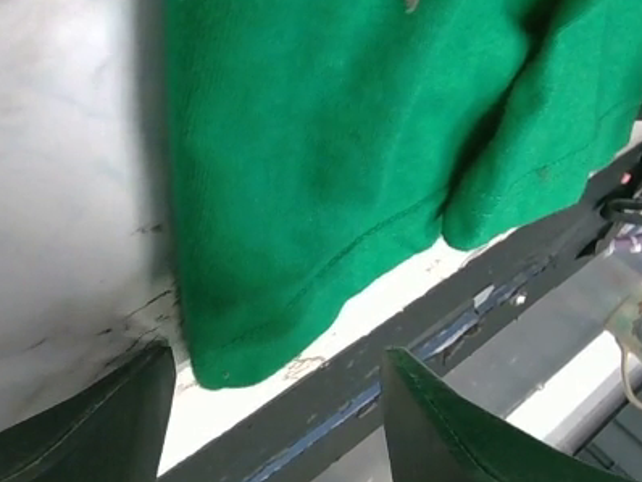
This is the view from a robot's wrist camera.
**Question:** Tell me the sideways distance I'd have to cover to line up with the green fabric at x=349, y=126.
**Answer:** 1.6 centimetres right, roughly.

